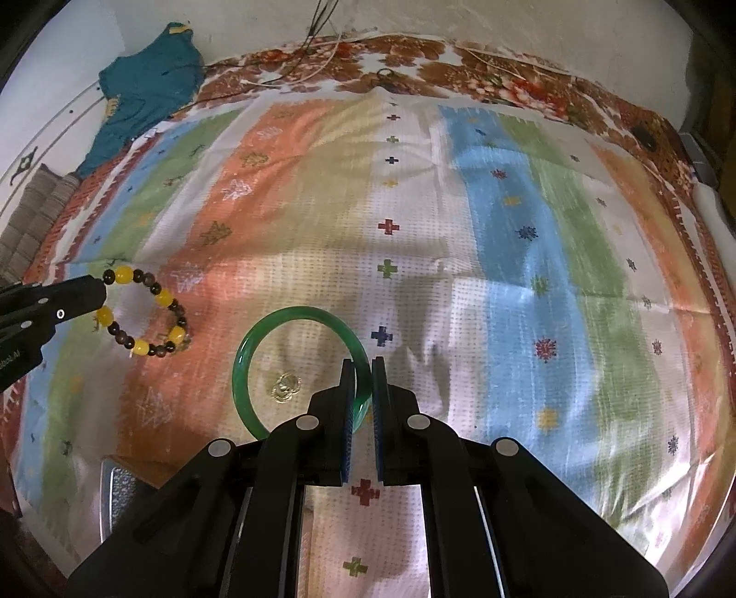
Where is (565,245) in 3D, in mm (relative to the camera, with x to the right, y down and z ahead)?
(217, -61, 250)

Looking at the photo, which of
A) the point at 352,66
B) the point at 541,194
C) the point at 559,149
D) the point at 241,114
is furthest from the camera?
the point at 352,66

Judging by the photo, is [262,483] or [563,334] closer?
[262,483]

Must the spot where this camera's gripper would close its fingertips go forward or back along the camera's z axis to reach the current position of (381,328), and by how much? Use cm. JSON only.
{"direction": "forward", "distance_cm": 8.5}

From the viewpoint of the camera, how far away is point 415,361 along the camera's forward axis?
0.657 ft

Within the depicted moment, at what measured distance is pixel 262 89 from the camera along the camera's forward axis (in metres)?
0.477

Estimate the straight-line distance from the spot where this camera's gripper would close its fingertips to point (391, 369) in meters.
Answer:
0.074

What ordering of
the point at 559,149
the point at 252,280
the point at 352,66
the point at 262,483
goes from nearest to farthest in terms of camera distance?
the point at 262,483 → the point at 252,280 → the point at 559,149 → the point at 352,66

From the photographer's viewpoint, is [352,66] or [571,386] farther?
[352,66]

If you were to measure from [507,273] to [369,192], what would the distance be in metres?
0.162

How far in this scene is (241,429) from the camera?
7.17 inches

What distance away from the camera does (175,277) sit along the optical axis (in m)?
0.234

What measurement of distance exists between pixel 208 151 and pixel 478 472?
0.504 meters

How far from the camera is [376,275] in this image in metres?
0.231

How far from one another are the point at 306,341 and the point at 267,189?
19.6 centimetres

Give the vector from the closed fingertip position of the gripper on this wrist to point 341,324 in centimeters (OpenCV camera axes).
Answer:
(-1.3, -2.5, 0.3)

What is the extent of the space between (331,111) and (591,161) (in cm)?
47.8

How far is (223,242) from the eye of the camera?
0.876ft

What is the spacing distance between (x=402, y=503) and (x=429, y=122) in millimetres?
466

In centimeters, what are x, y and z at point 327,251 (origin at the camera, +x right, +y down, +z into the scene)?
(-3.3, -4.1, 23.4)

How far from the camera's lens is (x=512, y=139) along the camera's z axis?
1.166ft

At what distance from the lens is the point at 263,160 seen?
12.99 inches

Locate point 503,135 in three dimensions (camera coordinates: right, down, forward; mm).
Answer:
(219, -265, 358)

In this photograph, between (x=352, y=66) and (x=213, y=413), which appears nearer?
(x=213, y=413)

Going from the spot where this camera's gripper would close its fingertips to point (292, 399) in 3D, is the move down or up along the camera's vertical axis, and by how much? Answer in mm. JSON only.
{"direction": "down", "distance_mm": 36}

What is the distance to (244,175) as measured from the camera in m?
0.317

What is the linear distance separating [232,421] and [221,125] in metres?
0.502
